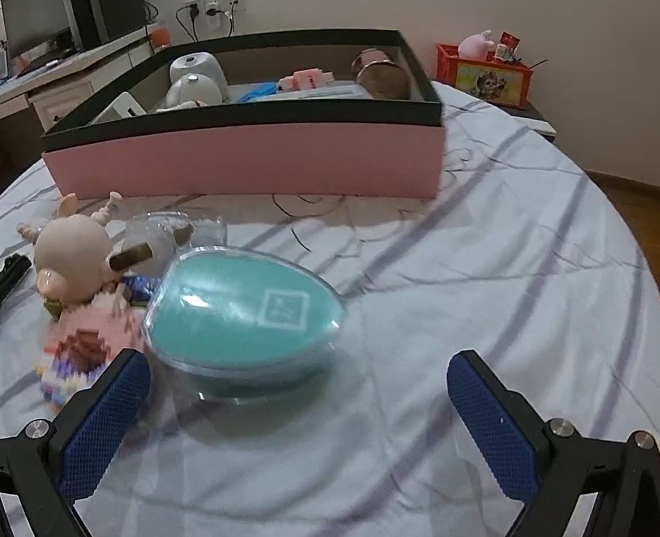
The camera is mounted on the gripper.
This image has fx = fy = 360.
> how far away is the point at column 2, row 329 from the camera in this shot
Roughly is fine.
14 centimetres
> Camera-to-point at column 67, row 158 range? Roughly is fine.
20 centimetres
> Is the point at column 116, row 73 farther from the camera than the point at column 541, row 290, or is it the other way around?
the point at column 116, row 73
